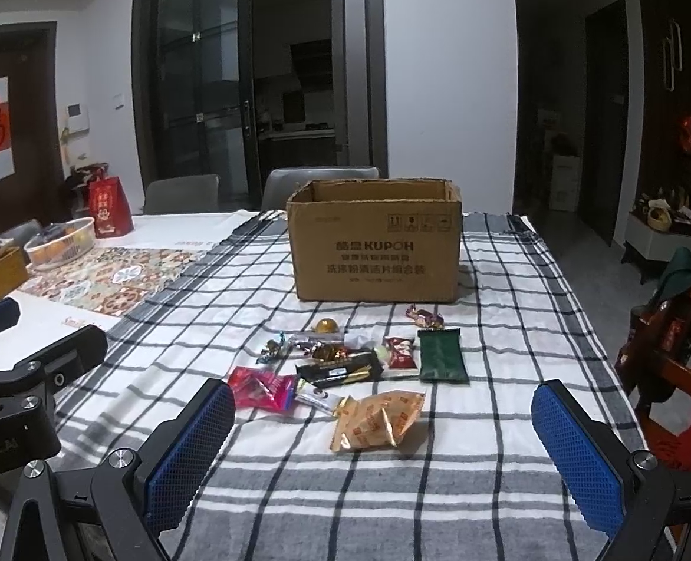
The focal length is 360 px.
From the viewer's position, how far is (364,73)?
1537mm

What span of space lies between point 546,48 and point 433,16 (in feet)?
8.63

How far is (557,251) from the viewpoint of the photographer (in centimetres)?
232.4

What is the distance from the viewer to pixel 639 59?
5.013 feet

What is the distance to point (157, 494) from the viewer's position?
0.209 ft

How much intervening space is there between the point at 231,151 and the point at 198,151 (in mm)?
237

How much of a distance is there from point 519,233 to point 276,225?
0.58m

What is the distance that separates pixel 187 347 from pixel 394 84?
1.44 m

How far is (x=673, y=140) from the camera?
62.48 inches

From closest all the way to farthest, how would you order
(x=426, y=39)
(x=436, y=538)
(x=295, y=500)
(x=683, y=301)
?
(x=436, y=538) → (x=295, y=500) → (x=683, y=301) → (x=426, y=39)

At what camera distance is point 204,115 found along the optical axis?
184.6cm

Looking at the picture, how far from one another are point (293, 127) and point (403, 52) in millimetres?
2770

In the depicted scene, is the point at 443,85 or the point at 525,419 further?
the point at 443,85

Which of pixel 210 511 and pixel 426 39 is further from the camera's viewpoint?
pixel 426 39

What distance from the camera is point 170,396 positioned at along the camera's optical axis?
1.202 ft

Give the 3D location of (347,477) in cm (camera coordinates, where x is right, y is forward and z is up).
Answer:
(-0.2, 27.0, -16.3)

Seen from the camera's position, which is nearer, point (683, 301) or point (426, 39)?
point (683, 301)

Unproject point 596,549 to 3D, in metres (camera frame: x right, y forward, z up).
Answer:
(0.177, 0.163, -0.203)

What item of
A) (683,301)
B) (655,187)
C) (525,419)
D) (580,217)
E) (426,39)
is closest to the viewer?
(525,419)

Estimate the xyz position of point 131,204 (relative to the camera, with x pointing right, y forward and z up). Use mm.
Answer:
(-1456, 2115, 498)

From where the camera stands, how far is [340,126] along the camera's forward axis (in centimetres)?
186.0

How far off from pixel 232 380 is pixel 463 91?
150.8 centimetres

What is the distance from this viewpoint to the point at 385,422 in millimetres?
279
